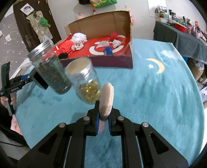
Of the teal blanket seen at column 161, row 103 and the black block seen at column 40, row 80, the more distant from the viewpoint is the black block.
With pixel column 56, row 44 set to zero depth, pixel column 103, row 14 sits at -0.05 meters.
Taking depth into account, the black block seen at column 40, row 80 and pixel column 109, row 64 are 0.21 meters apart.
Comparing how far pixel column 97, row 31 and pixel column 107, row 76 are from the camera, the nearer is pixel column 107, row 76.
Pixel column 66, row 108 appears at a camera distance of 0.15 meters.
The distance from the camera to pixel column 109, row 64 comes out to 0.20 meters.
